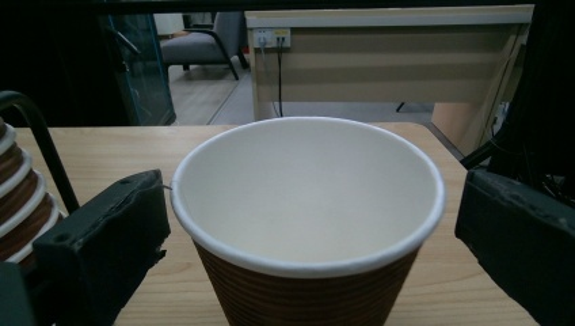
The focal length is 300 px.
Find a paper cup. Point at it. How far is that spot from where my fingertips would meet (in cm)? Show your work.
Where the fingertips would meet: at (310, 179), depth ≈ 11.2 cm
Paper cup: at (305, 204), depth ≈ 14.4 cm
Forward = object depth − fingertip depth = 14.4 − 11.2 = 3.2 cm
Right of the fingertips ≈ 0.0 cm
Down from the fingertips ≈ 1.4 cm
Straight-line distance = √(forward² + right² + down²) = √(3.2² + 0.0² + 1.4²) = 3.5 cm
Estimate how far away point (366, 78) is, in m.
1.427
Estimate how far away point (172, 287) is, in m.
0.187
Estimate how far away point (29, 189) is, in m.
0.136
